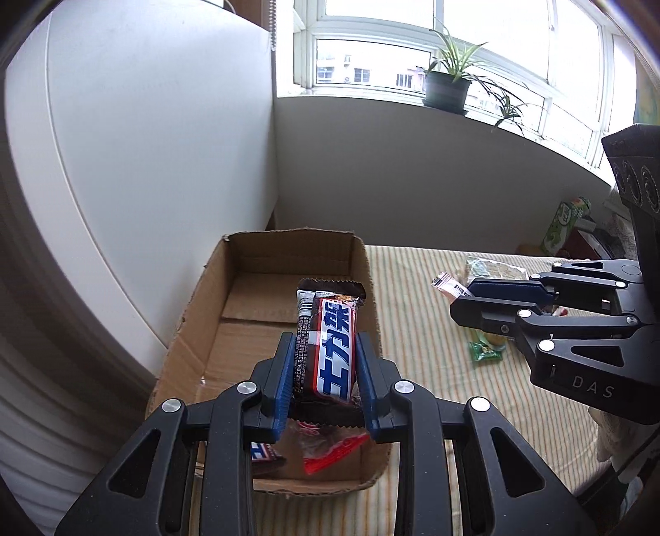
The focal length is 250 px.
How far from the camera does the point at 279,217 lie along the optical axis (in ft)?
2.662

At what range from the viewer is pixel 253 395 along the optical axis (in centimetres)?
7.3

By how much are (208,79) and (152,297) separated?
0.288 meters

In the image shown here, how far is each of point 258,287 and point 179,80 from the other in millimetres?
272

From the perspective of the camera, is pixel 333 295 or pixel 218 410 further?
pixel 333 295

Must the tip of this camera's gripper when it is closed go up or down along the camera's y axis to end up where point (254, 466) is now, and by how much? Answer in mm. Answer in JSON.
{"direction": "down", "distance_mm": 113}

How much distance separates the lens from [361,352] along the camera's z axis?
0.102 meters

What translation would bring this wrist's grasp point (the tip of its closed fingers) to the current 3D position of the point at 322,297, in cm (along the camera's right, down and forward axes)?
(-0.2, -2.3, 0.2)

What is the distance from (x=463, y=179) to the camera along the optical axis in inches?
26.88

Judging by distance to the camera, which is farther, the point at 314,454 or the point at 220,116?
the point at 220,116

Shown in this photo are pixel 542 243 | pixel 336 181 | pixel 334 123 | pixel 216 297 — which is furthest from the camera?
pixel 542 243

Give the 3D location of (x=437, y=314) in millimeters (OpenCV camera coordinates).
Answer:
(134, 49, 283)

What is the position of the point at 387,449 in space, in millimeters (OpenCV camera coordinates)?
(39, 110, 128)

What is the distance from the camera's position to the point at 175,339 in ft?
0.593

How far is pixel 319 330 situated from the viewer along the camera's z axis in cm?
11.5

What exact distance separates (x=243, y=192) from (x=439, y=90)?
60.2 cm

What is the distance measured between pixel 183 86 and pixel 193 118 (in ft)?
0.158

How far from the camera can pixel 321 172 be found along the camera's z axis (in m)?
0.705

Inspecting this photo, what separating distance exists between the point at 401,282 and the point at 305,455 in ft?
0.774

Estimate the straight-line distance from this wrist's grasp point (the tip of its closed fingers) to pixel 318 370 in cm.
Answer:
3.1

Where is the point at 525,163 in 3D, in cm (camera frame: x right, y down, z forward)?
(68.1, -37.7, 60.1)

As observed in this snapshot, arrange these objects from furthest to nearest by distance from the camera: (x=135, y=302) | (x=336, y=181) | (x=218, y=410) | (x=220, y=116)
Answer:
1. (x=336, y=181)
2. (x=220, y=116)
3. (x=135, y=302)
4. (x=218, y=410)

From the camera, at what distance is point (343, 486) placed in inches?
5.43

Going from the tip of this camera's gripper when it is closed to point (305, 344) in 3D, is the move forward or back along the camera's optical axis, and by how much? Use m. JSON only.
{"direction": "back", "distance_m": 0.020}

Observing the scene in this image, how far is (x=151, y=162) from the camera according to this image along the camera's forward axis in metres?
0.181

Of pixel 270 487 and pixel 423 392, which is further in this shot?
pixel 270 487

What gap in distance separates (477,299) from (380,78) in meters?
1.447
